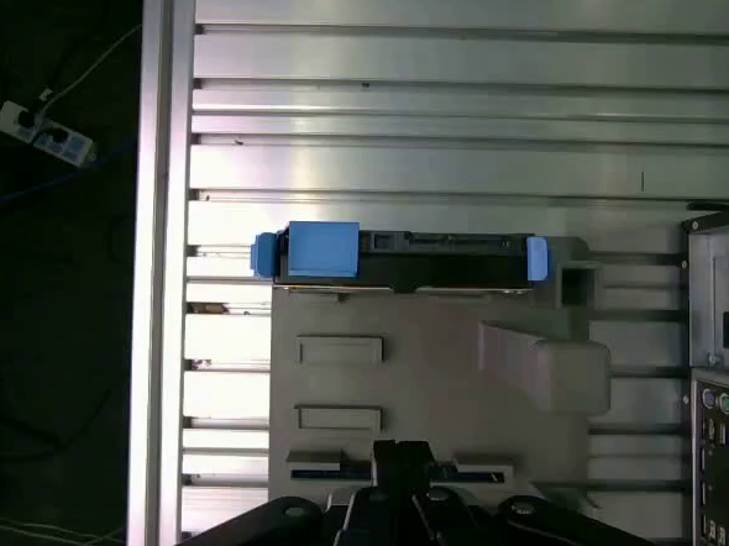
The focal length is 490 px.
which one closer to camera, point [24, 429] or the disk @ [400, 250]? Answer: disk @ [400, 250]
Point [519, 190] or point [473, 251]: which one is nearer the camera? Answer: point [473, 251]
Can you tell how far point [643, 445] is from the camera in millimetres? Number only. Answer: 337
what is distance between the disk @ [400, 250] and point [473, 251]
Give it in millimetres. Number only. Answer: 28
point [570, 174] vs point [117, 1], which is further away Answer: point [117, 1]
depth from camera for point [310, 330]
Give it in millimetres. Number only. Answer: 331
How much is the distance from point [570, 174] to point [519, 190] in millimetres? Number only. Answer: 38
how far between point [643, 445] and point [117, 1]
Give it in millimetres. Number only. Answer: 1418
